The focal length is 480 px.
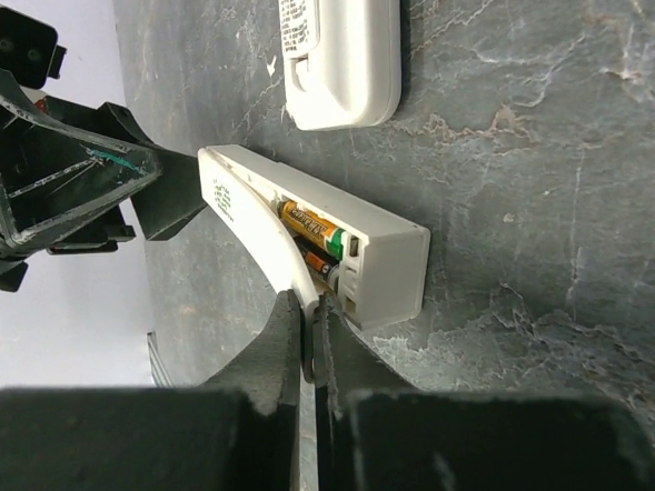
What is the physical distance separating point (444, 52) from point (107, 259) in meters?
0.719

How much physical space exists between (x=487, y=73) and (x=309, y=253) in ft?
0.246

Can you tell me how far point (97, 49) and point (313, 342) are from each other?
0.721 metres

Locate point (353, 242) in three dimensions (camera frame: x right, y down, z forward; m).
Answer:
(0.007, -0.001, 0.136)

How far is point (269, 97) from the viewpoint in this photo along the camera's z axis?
22.4cm

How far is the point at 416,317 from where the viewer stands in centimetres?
15.0

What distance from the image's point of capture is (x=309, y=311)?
12.6 cm

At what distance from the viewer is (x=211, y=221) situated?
341mm

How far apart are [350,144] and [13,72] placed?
0.820 feet

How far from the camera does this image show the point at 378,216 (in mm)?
145

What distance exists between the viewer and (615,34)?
0.288ft

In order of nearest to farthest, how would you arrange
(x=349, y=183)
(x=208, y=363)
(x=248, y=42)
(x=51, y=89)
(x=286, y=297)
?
(x=286, y=297) < (x=349, y=183) < (x=248, y=42) < (x=208, y=363) < (x=51, y=89)

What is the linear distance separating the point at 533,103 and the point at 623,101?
1.9cm

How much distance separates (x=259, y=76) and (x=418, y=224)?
5.05 inches

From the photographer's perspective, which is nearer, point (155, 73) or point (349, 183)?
point (349, 183)

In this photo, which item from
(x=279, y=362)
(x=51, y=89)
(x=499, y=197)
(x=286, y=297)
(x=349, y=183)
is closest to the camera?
(x=279, y=362)

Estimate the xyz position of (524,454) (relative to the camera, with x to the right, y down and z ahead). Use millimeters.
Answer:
(13, 14, 32)

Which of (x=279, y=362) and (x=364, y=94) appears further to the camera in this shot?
(x=364, y=94)

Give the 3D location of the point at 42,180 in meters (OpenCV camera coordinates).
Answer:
(-0.140, -0.032, 0.232)

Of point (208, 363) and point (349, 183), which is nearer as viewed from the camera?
point (349, 183)

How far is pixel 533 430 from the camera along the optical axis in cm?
3.3

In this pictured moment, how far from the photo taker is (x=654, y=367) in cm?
9.0

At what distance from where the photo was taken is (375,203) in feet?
0.531
